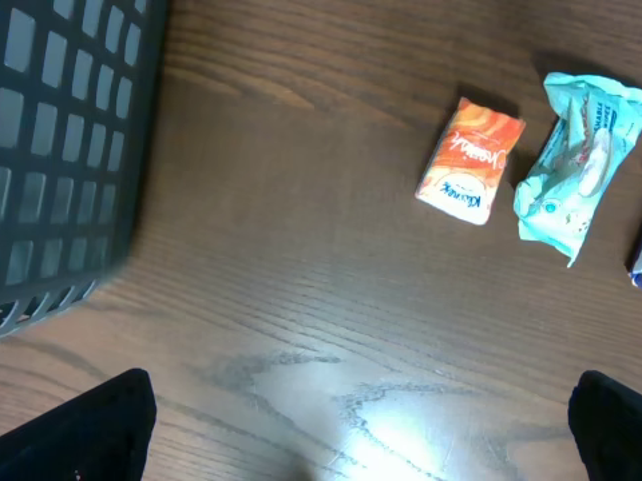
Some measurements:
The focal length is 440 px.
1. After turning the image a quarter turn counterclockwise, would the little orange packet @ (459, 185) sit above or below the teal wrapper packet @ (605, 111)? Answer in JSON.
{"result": "below"}
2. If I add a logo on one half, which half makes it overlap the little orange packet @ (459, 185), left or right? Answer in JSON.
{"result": "right"}
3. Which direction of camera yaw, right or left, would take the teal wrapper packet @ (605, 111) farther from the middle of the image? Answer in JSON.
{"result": "left"}
